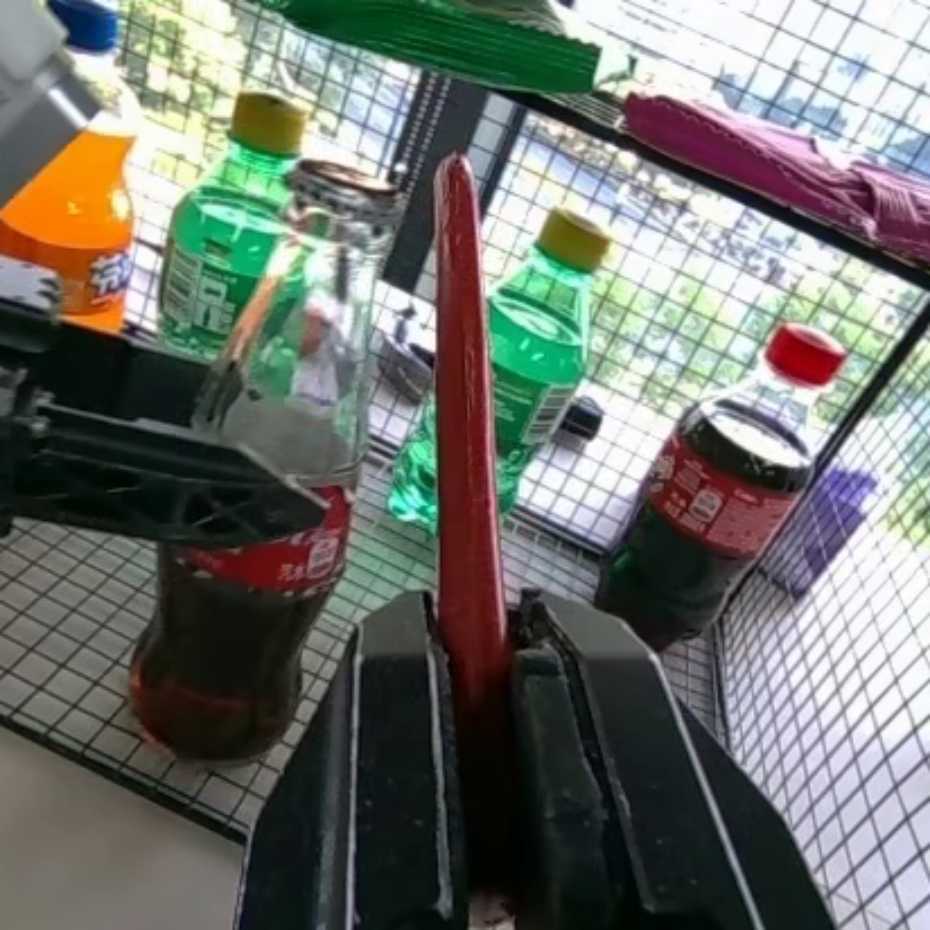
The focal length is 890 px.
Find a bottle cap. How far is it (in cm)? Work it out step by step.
Position in the image: (806, 355)
Opposite edges: (771, 338), (835, 371)
Size in the image = √((835 − 771)² + (371 − 338)²) = 72 px
Real size ≈ 2.8 cm
Depth = focal length × real size / size in the image = 890 × 2.8 / 72 = 34.6 cm
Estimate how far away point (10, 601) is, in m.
0.305
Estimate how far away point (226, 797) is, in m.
0.276
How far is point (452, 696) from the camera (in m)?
0.078
